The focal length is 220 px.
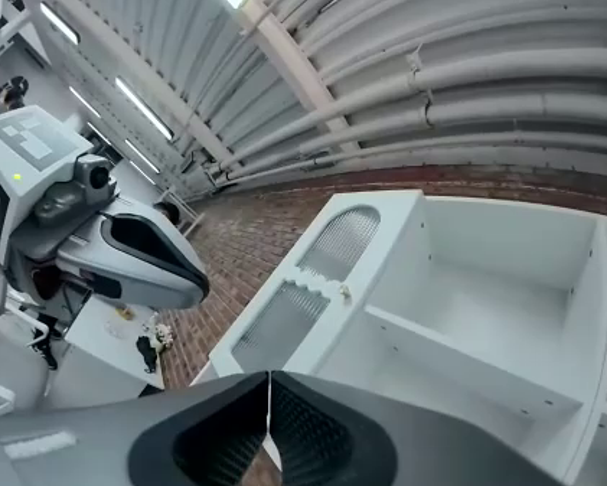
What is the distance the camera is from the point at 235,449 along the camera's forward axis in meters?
0.062

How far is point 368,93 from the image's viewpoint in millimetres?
945

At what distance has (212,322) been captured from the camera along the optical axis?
1180 mm

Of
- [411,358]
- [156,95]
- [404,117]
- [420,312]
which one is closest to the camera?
[411,358]

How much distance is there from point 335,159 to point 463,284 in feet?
3.780

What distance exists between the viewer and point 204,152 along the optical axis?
3.180 meters

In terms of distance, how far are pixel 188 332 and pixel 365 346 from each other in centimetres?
126.4

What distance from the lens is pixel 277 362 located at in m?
0.415

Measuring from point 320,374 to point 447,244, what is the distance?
1.599 feet

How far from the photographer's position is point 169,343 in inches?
48.56

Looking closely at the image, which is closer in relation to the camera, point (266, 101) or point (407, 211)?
point (407, 211)

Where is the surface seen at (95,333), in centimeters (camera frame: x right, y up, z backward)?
(-115.1, -48.4, -82.9)

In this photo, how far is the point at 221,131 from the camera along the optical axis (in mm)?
2639

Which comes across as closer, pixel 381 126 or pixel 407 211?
pixel 407 211

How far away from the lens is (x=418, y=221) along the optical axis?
52.4cm

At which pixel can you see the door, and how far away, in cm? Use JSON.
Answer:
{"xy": [313, 273], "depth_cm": 54.3}

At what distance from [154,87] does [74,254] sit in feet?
11.190

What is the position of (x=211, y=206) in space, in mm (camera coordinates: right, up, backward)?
(-1439, 593, -3245)
